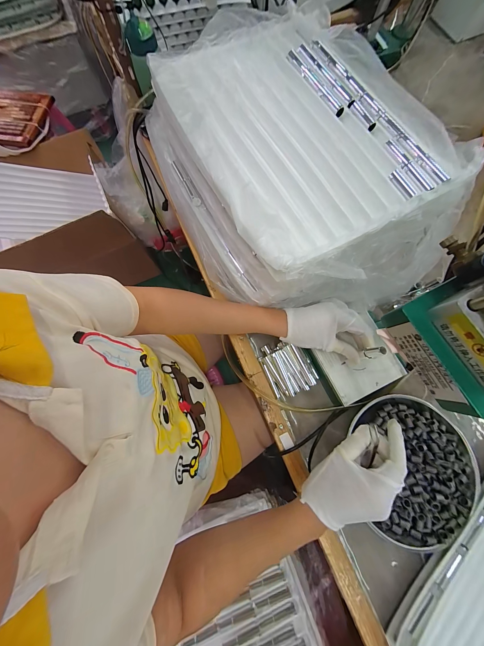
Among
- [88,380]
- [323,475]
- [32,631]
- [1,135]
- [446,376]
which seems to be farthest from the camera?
[1,135]

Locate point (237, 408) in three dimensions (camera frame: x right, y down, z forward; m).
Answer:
(-0.011, 0.186, 0.523)

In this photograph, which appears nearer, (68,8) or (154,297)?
(154,297)

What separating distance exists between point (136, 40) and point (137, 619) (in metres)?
0.926

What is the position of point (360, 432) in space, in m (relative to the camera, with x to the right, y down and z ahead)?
(0.150, 0.137, 0.304)

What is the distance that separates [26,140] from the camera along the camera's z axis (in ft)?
2.592

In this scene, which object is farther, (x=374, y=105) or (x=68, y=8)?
(x=68, y=8)

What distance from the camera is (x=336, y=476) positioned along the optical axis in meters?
0.287

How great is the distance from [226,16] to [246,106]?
0.511 ft

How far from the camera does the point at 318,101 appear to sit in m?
0.344

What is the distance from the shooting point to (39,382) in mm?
173

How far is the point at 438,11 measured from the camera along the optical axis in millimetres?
597

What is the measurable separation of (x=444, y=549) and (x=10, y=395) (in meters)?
0.565

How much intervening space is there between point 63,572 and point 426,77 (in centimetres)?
111.9

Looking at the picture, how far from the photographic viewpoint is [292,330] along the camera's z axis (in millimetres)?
353

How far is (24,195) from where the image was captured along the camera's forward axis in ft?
2.473

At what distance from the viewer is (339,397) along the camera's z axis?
37.9 cm

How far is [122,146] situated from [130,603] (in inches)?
36.68

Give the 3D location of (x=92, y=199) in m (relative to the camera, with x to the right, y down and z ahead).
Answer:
(-0.616, -0.514, 0.905)

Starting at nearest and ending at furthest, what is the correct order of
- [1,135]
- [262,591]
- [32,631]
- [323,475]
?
[32,631] < [323,475] < [262,591] < [1,135]

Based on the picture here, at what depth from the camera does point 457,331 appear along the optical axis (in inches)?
6.62

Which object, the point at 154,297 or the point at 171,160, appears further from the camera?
the point at 171,160

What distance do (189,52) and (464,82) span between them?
0.734 metres
